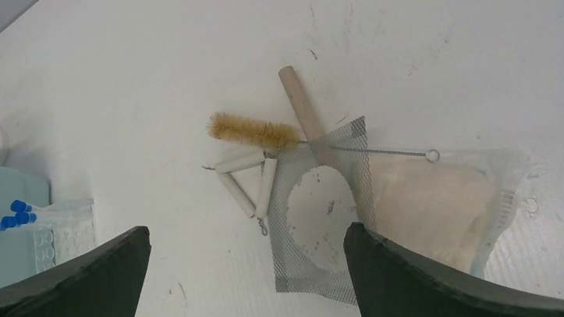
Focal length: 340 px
The lateral shift required before the jaws line up with the wooden handle at (314, 134) is 5.4 cm right.
To be level with the wooden handle at (314, 134), the gripper must still advance 12.8 cm.
